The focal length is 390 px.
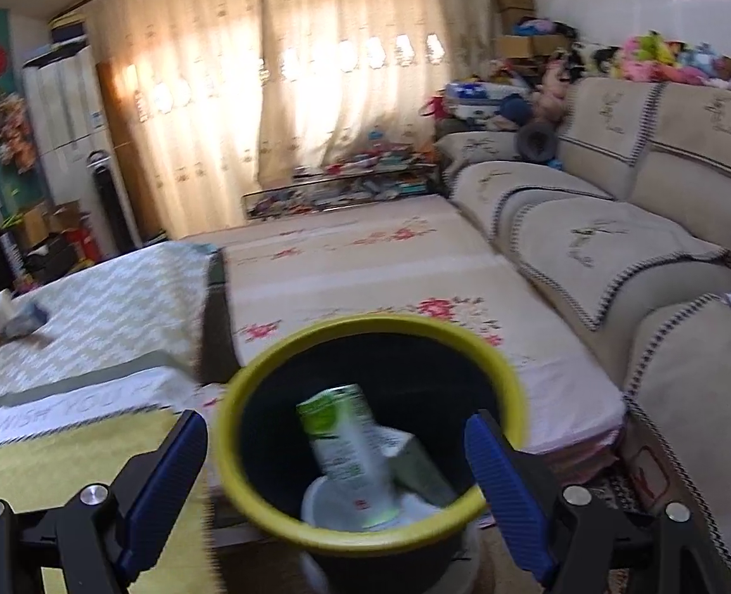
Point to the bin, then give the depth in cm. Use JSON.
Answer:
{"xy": [371, 440], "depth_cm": 34.5}

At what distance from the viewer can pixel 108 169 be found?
1.952 metres

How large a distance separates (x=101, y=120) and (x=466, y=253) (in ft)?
8.000

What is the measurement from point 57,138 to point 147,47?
94.3cm

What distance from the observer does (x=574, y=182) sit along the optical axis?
151.4 cm

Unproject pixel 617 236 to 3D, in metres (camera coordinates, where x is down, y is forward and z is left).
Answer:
(-0.174, 0.906, -0.699)

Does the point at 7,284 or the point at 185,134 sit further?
the point at 185,134

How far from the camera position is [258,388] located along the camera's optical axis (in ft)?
1.053

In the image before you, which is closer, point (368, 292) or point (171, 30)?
point (368, 292)

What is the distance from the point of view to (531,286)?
4.328 ft

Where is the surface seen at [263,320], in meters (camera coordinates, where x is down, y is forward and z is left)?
(0.082, 1.348, 0.360)

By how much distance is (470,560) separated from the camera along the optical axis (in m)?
0.367

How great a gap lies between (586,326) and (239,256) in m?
1.677

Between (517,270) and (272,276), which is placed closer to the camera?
(517,270)

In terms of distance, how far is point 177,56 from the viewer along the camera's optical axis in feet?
7.131

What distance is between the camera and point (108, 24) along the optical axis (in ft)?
6.247

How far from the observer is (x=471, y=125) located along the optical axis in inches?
80.77

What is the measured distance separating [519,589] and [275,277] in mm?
1455
